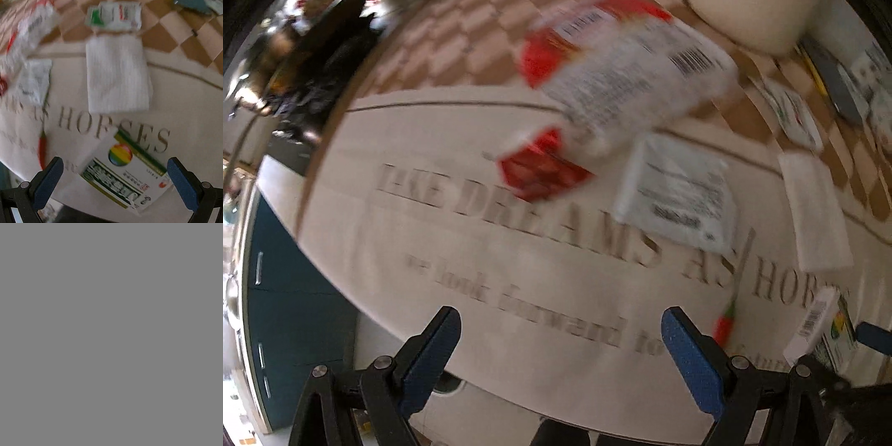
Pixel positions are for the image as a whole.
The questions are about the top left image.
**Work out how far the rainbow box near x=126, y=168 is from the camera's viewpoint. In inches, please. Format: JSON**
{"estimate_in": 5.6}

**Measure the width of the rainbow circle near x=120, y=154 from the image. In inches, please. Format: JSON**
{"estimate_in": 1.1}

